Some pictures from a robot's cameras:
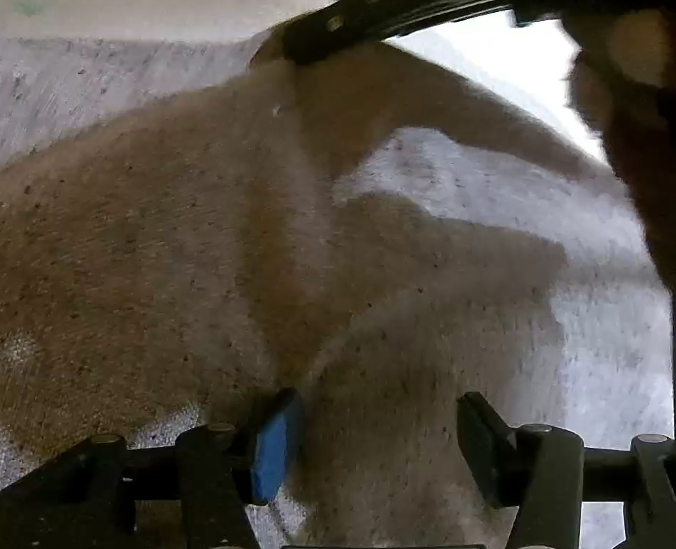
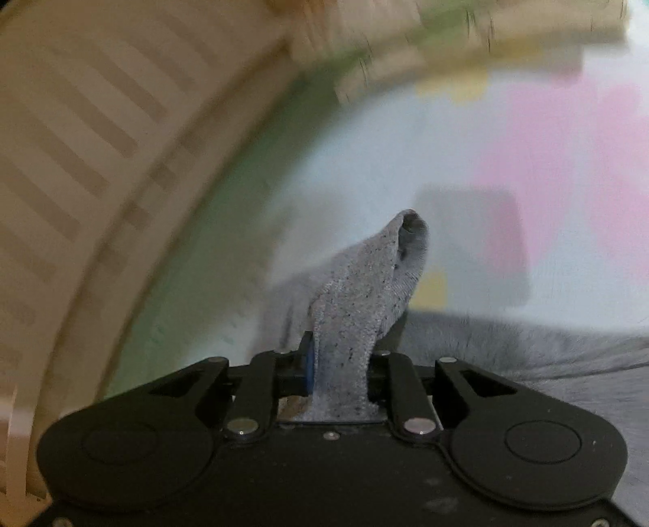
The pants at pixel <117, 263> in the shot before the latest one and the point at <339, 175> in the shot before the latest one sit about 86 millimetres from each other.
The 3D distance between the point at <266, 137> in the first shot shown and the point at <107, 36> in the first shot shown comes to 81 millimetres.
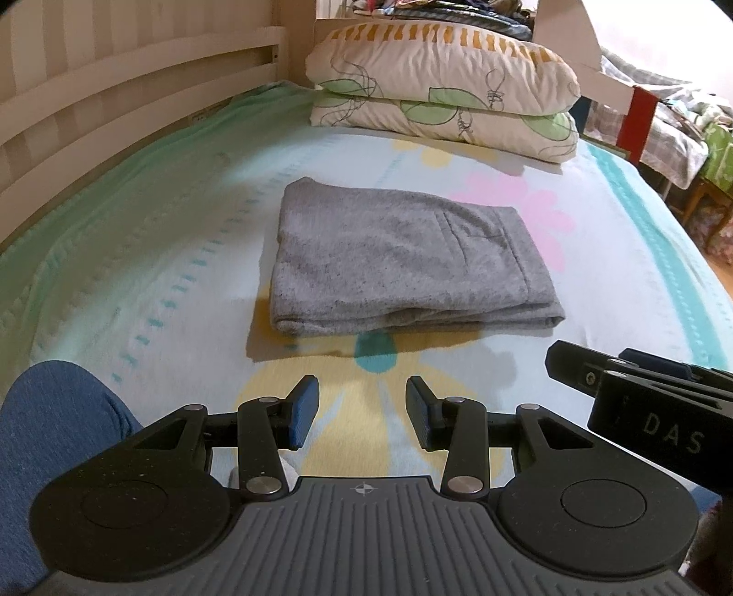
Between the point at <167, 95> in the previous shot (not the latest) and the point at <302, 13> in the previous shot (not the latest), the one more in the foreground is the point at <302, 13> in the previous shot (not the latest).
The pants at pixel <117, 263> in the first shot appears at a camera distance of 145 millimetres.
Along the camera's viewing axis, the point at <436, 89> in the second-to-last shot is 400 millimetres out.
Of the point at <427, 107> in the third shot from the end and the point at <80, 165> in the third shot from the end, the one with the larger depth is the point at <427, 107> in the third shot from the end.
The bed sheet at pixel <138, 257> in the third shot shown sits 377 millimetres from the camera.
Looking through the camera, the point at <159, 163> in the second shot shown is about 693 millimetres away.
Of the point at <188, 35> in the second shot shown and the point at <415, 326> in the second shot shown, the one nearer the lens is the point at <415, 326> in the second shot shown.
